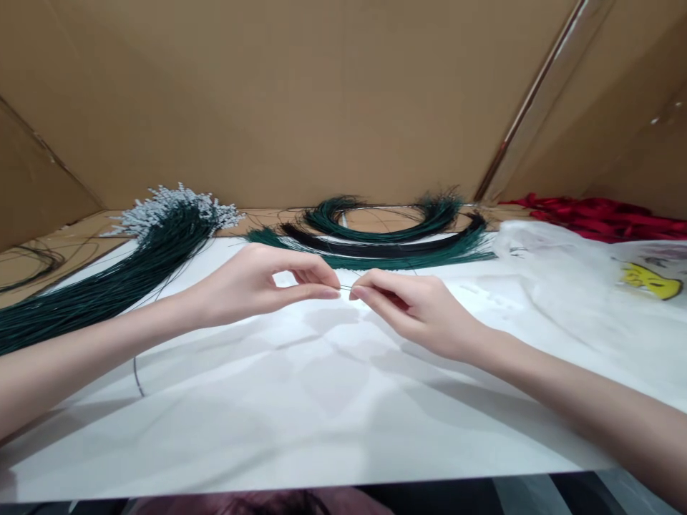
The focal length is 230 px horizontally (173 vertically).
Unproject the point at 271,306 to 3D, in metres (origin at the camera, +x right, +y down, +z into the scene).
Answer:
(-0.052, 0.047, 0.158)

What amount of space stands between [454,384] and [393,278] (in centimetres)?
14.6

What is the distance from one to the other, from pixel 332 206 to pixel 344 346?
1.292ft

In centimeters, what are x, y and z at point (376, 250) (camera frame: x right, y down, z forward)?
(5.7, -1.5, 40.0)

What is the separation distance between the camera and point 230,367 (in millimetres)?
213

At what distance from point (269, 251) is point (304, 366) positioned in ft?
0.52

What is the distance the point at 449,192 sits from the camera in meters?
0.55

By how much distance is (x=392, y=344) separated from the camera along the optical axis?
0.786 ft

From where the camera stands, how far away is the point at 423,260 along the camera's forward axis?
0.37 meters

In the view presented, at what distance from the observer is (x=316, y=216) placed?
0.48 metres

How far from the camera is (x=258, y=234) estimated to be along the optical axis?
450mm

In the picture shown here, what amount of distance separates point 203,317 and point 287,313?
13.5 cm

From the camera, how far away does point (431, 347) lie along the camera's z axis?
0.536 feet

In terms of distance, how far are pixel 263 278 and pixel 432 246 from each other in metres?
0.34

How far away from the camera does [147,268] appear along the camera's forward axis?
1.014ft

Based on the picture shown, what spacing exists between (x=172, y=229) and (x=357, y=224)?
35.3cm

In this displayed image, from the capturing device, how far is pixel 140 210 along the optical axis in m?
0.43

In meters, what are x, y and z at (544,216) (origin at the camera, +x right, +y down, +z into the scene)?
(0.455, -0.124, 0.529)
